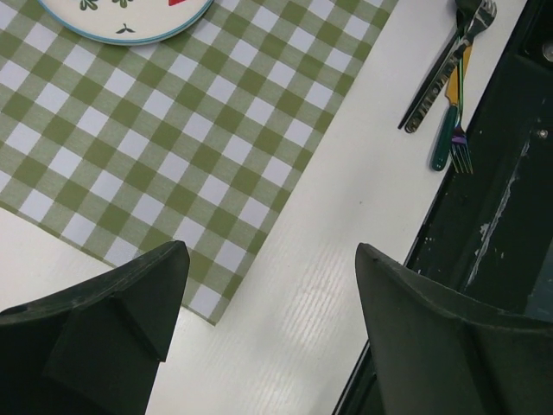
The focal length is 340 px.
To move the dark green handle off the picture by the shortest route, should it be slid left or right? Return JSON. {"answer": "right"}
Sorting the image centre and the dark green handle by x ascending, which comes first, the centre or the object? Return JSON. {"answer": "the centre"}
